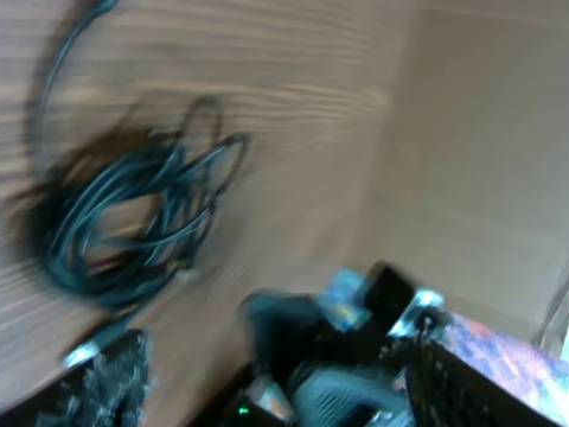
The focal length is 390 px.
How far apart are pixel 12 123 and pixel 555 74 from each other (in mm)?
821

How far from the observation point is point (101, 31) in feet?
0.599

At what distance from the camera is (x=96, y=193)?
0.628 feet

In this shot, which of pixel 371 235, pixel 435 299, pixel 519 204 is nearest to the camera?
pixel 435 299

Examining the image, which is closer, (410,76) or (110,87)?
(110,87)

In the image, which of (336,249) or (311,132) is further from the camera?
(336,249)

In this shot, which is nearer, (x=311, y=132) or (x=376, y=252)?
(x=311, y=132)

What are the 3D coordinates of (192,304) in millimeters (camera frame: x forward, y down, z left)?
(345, 81, 83)

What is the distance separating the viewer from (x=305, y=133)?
44.6 cm

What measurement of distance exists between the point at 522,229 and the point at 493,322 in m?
0.228

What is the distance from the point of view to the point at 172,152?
9.58 inches

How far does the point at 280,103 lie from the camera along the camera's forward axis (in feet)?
1.207

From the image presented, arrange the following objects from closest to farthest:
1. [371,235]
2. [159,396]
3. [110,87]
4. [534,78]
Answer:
[110,87] < [159,396] < [534,78] < [371,235]

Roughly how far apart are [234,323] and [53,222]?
0.294 m

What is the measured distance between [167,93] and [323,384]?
191 mm

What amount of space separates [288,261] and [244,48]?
324 mm

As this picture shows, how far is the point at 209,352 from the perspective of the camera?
41.1 centimetres

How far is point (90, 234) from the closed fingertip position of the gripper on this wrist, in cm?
16.3

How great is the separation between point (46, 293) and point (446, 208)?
2.608 ft

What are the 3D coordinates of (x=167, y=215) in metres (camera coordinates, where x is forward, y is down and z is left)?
(0.260, 0.001, 0.079)

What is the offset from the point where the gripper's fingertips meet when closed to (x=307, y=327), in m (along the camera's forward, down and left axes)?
(0.190, 0.051, -0.019)

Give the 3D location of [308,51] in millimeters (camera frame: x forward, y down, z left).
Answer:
(385, -162, -24)

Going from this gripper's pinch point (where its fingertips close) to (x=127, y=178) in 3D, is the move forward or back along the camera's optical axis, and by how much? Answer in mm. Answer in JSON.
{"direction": "forward", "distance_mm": 110}

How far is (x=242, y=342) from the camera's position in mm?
492

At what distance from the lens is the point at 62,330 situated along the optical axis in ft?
0.725

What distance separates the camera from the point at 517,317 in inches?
33.11

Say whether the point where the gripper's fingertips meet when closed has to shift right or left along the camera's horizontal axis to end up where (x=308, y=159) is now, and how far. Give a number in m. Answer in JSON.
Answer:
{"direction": "right", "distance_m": 0.032}
